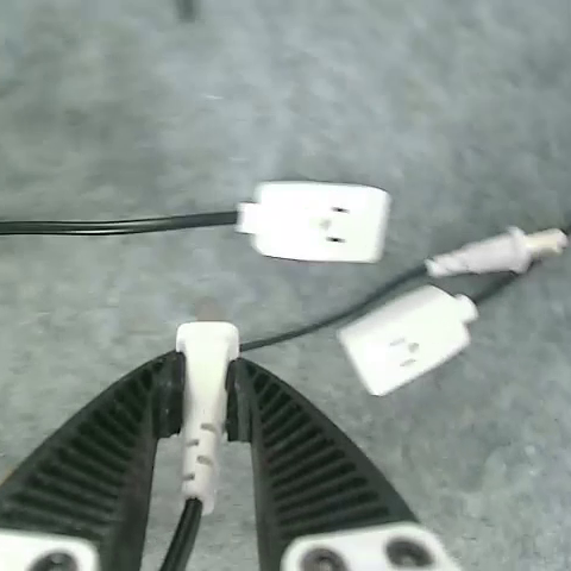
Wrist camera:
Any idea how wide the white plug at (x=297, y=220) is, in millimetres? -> 31
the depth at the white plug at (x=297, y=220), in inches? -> 8
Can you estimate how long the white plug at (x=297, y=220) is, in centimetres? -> 6
